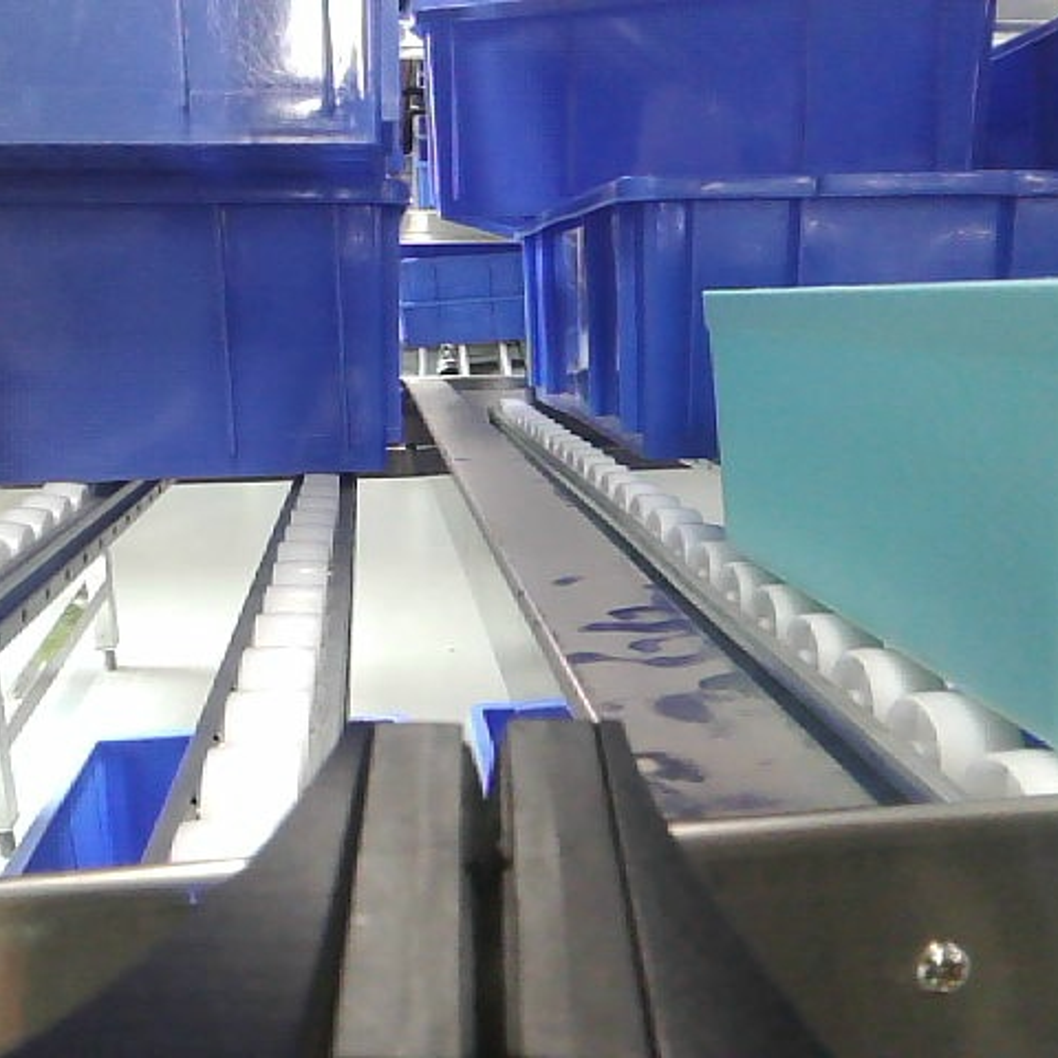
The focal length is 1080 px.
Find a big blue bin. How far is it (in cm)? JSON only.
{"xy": [93, 331], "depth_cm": 60.8}
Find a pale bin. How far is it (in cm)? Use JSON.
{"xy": [977, 505], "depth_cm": 27.9}
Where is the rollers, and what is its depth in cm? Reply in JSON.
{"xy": [281, 662], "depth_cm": 36.4}
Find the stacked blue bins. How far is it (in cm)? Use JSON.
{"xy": [821, 263], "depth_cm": 64.7}
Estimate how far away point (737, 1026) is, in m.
0.068
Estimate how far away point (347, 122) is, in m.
0.542
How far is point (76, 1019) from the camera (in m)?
0.067
